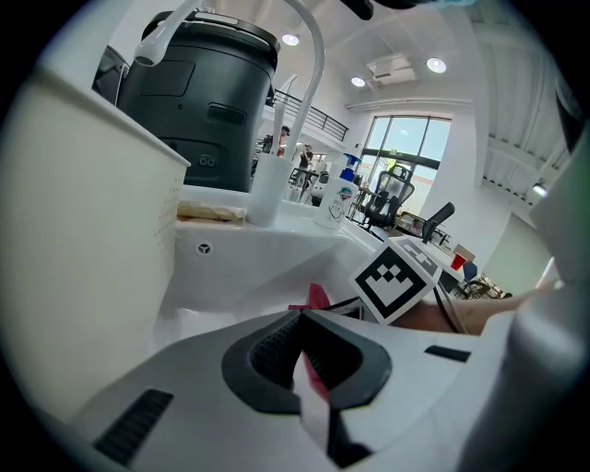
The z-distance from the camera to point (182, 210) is 16.4 centimeters.
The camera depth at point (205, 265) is 18.6 centimeters.
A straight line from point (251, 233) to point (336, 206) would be 18.9 centimeters long.
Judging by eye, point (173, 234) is 13.9 centimeters from the camera.
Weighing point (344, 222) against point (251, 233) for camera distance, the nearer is point (251, 233).
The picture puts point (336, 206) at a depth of 29.4 centimeters.
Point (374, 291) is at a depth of 12.5 centimeters.
